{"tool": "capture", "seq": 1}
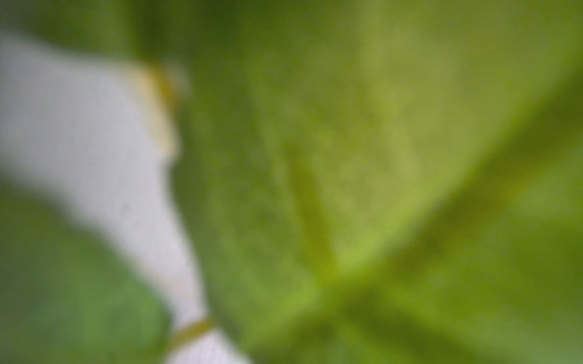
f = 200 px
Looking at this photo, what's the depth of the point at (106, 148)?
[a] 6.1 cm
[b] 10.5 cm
a
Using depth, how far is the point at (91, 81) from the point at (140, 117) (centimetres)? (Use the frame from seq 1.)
1.4 cm
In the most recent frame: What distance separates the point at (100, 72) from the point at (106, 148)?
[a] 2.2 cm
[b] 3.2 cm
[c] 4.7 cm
a
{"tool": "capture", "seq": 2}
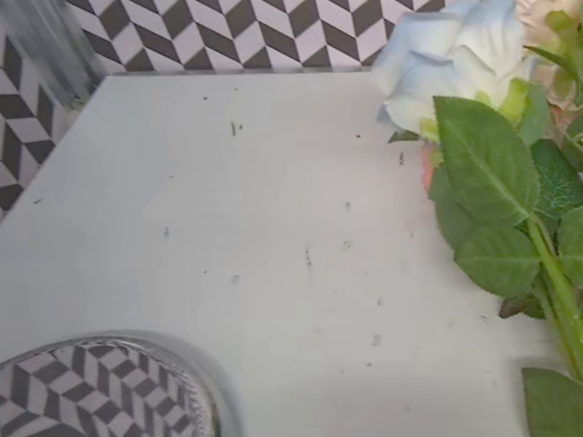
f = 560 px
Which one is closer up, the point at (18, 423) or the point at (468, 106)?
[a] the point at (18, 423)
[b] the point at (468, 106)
b
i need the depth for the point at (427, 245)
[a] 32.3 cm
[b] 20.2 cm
a
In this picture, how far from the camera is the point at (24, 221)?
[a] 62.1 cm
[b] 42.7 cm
b
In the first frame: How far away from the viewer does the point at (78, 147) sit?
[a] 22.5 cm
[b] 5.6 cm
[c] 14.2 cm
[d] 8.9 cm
b
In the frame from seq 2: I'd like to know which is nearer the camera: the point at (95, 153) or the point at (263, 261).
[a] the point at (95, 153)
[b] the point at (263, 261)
b
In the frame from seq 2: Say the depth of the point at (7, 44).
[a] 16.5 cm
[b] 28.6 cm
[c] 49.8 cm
c
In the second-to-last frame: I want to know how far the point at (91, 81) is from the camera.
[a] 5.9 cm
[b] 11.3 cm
a
